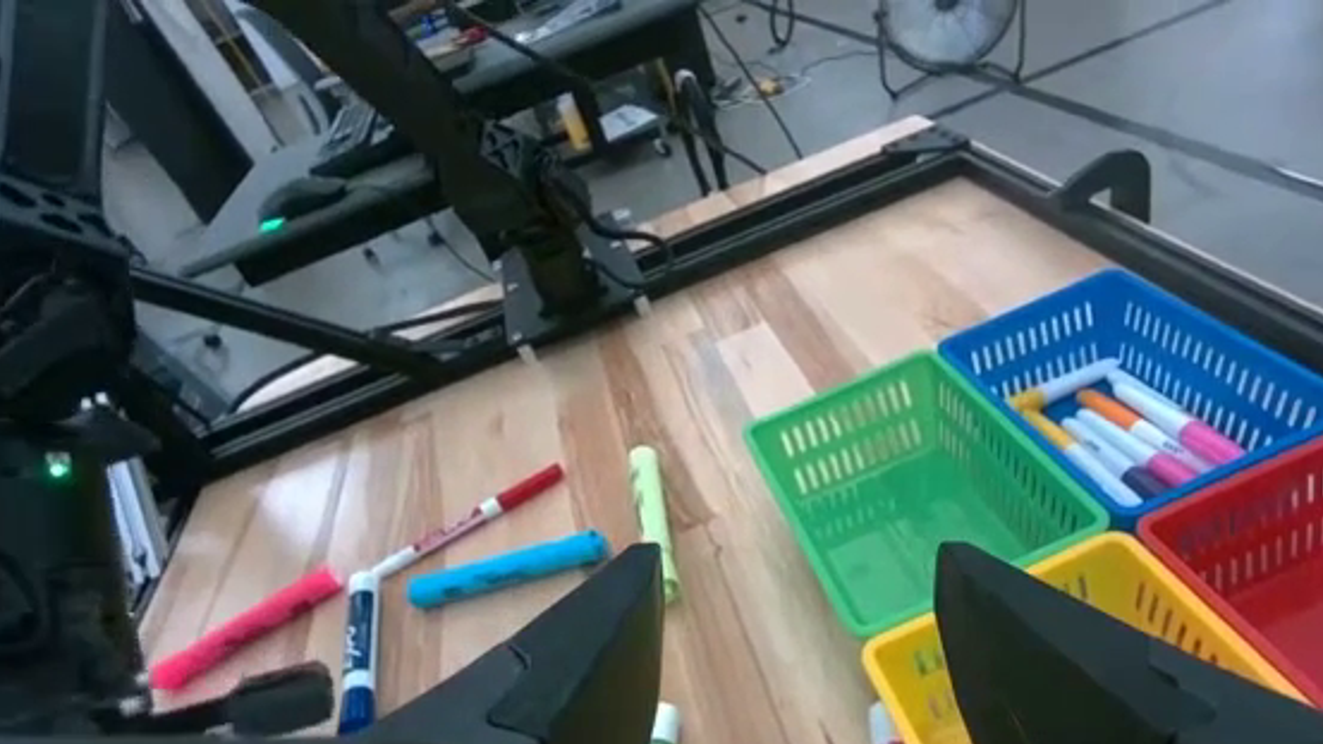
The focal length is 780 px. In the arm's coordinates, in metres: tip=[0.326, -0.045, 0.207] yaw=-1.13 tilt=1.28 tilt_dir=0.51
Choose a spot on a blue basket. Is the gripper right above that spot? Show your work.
Blue basket: at (1108, 319)
Spot straight below the gripper: below the image
Gap right in the image ≈ 0.164 m
Gap up in the image ≈ 0.305 m
Image right, in the arm's axes = (cos(yaw), sin(yaw)) = (cos(-1.13), sin(-1.13)) = (0.427, -0.904)
Image up, in the arm's axes = (-sin(yaw), cos(yaw)) = (0.904, 0.427)
Move = gap right * image right + gap up * image up = 0.164 * (0.427, -0.904) + 0.305 * (0.904, 0.427) = (0.346, -0.018) m
Target = tip + move = (0.326, -0.045) + (0.346, -0.018) = (0.672, -0.063) m
Length of the move = sqrt(0.346^2 + (-0.018)^2) = 0.346 m
Lined up (within 0.02 m)? 0.346 >= 0.02, so no
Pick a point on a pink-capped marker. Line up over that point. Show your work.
Pink-capped marker: at (1135, 453)
Spot straight below the gripper: below the image
Gap right in the image ≈ 0.145 m
Gap up in the image ≈ 0.219 m
Image right, in the arm's axes = (cos(yaw), sin(yaw)) = (cos(-1.13), sin(-1.13)) = (0.427, -0.904)
Image up, in the arm's axes = (-sin(yaw), cos(yaw)) = (0.904, 0.427)
Move = gap right * image right + gap up * image up = 0.145 * (0.427, -0.904) + 0.219 * (0.904, 0.427) = (0.260, -0.038) m
Target = tip + move = (0.326, -0.045) + (0.260, -0.038) = (0.586, -0.083) m
Length of the move = sqrt(0.260^2 + (-0.038)^2) = 0.263 m
Lined up to begin with (within 0.02 m)? 0.263 >= 0.02, so no
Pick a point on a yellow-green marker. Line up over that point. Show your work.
Yellow-green marker: at (639, 458)
Spot straight below the gripper: below the image
Gap right in the image ≈ -0.118 m
Gap up in the image ≈ 0.301 m
Image right, in the arm's axes = (cos(yaw), sin(yaw)) = (cos(-1.13), sin(-1.13)) = (0.427, -0.904)
Image up, in the arm's axes = (-sin(yaw), cos(yaw)) = (0.904, 0.427)
Move = gap right * image right + gap up * image up = -0.118 * (0.427, -0.904) + 0.301 * (0.904, 0.427) = (0.222, 0.235) m
Target = tip + move = (0.326, -0.045) + (0.222, 0.235) = (0.548, 0.190) m
Length of the move = sqrt(0.222^2 + 0.235^2) = 0.323 m
Lined up to begin with (within 0.02 m)? 0.323 >= 0.02, so no
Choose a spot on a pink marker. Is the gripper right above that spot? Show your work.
Pink marker: at (1187, 429)
Spot straight below the gripper: below the image
Gap right in the image ≈ 0.169 m
Gap up in the image ≈ 0.220 m
Image right, in the arm's axes = (cos(yaw), sin(yaw)) = (cos(-1.13), sin(-1.13)) = (0.427, -0.904)
Image up, in the arm's axes = (-sin(yaw), cos(yaw)) = (0.904, 0.427)
Move = gap right * image right + gap up * image up = 0.169 * (0.427, -0.904) + 0.220 * (0.904, 0.427) = (0.271, -0.059) m
Target = tip + move = (0.326, -0.045) + (0.271, -0.059) = (0.597, -0.104) m
Length of the move = sqrt(0.271^2 + (-0.059)^2) = 0.277 m
Lined up (within 0.02 m)? 0.277 >= 0.02, so no
